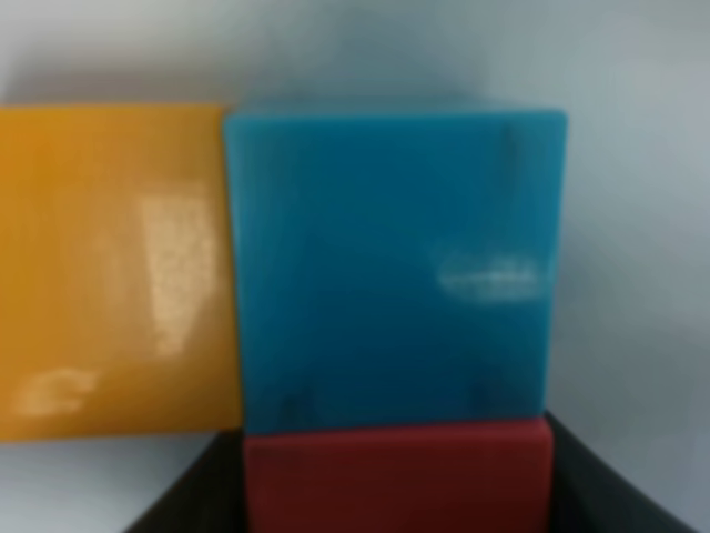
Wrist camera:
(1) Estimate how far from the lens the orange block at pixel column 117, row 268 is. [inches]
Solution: 3.4 in
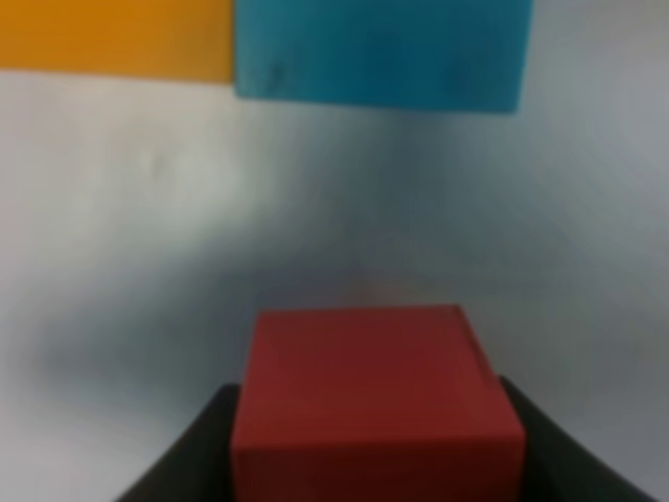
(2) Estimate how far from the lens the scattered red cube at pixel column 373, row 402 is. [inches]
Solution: 4.0 in
